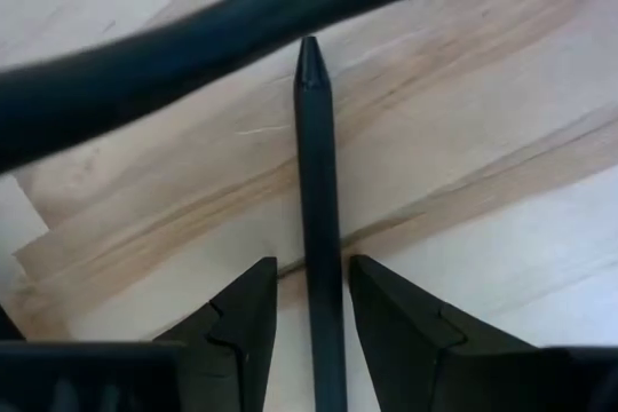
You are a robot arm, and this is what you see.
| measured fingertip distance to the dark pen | 2 cm. |
